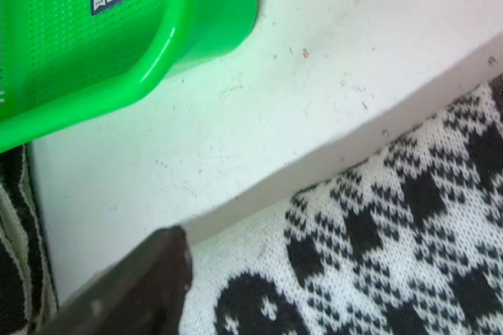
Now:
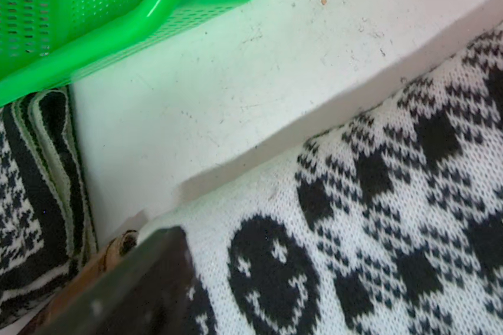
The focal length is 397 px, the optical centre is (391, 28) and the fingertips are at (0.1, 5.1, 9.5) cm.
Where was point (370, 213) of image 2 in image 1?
[360, 269]
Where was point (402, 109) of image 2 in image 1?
[389, 168]
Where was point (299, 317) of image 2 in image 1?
out of view
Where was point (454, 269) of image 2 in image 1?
[440, 320]
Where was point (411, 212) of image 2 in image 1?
[400, 267]
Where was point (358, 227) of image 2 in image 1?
[348, 283]
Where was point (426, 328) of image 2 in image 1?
out of view
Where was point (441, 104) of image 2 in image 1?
[426, 165]
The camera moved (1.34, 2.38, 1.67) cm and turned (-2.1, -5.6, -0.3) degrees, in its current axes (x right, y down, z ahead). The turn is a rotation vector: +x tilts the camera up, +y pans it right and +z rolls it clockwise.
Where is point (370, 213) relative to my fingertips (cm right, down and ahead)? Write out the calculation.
Same point in image 1: (360, 269)
Lens distortion: small, but non-square pixels can throw off triangulation
Depth ≈ 18.8 cm
Right of the camera ≈ -1.0 cm
Down from the camera ≈ 8.2 cm
From the fingertips = (right, down, depth) - fingertips = (-1.0, 8.2, 18.8) - (0.1, 5.1, 9.5) = (-1.1, 3.1, 9.3) cm
Between the fingers? no
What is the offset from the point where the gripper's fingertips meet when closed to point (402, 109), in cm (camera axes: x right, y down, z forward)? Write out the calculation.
Same point in image 1: (389, 168)
Lens distortion: small, but non-square pixels can throw off triangulation
Depth ≈ 19.1 cm
Right of the camera ≈ 0.5 cm
Down from the camera ≈ 3.6 cm
From the fingertips = (right, down, depth) - fingertips = (0.5, 3.6, 19.1) - (0.1, 5.1, 9.5) = (0.4, -1.5, 9.6) cm
Between the fingers? no
